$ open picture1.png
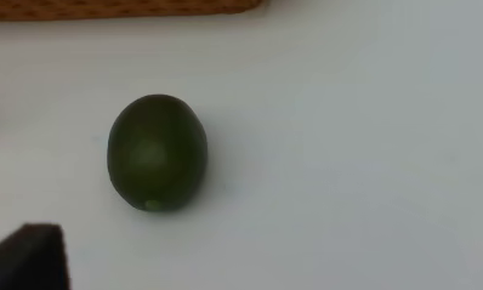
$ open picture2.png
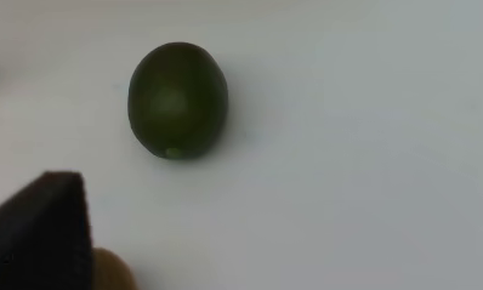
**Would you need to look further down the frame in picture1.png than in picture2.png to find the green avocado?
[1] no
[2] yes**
2

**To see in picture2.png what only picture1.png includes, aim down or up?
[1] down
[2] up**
2

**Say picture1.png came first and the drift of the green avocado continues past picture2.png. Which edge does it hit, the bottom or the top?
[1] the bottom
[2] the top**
2

